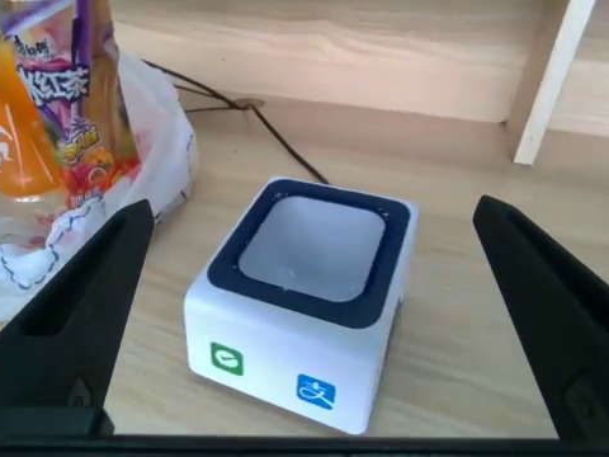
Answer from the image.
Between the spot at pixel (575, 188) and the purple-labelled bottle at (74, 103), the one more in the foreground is the purple-labelled bottle at (74, 103).
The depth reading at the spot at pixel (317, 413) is 20.1 centimetres.
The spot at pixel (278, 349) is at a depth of 19.2 centimetres.
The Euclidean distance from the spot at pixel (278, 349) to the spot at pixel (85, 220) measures 15.9 centimetres.
